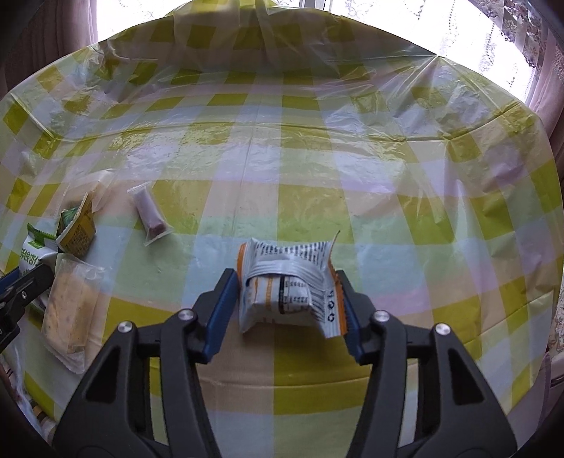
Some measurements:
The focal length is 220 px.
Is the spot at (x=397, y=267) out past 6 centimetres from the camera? Yes
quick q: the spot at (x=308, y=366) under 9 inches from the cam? Yes
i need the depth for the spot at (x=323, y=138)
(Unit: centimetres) 23.4 centimetres
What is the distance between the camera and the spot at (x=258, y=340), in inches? 4.1 inches
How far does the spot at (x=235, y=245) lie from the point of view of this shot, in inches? 5.5 inches
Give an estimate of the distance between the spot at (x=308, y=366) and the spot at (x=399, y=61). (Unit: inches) 20.0 inches
